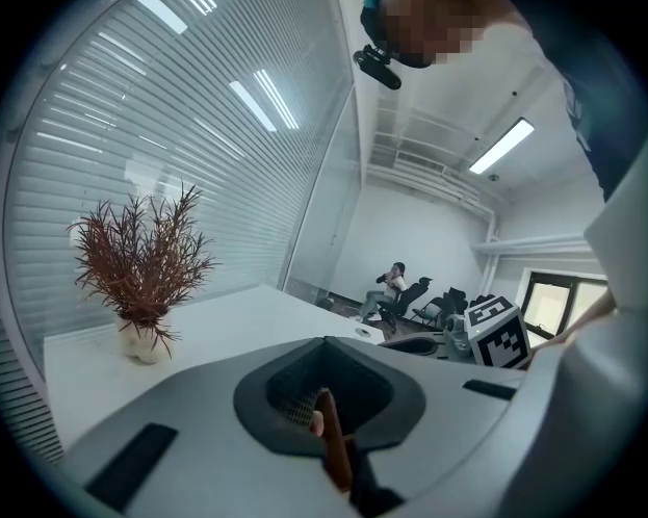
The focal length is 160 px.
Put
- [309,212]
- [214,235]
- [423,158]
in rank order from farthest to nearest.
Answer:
1. [423,158]
2. [309,212]
3. [214,235]

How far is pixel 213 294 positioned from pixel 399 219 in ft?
10.597

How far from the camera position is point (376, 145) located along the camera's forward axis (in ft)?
8.420

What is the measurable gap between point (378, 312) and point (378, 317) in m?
0.096

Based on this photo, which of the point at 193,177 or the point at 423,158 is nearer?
the point at 193,177

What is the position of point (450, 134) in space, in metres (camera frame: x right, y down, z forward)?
(2.119, -2.087, 1.765)

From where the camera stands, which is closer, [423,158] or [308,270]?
[308,270]

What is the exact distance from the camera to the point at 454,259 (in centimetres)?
273.4

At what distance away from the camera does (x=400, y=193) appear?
2.912m

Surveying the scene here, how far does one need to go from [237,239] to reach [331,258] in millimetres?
1771

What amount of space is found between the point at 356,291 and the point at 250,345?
2896 mm

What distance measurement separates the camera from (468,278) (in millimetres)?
2673

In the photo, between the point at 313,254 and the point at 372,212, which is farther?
the point at 372,212

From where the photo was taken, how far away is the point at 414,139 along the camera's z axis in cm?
205.3

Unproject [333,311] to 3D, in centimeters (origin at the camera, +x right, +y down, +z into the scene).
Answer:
(15.7, 88.9, 256.7)

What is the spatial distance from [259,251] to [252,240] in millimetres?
79

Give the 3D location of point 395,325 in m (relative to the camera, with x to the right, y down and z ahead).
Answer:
(1.316, 1.219, 2.614)

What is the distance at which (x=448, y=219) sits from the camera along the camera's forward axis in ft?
8.999

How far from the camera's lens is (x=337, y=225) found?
6.491 ft

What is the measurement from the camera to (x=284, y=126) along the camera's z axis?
1.691 feet

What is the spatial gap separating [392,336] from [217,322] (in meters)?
2.602

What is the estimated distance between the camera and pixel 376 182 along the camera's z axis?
9.808ft

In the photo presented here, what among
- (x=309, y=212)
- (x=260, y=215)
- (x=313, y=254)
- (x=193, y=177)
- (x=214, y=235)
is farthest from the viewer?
(x=313, y=254)
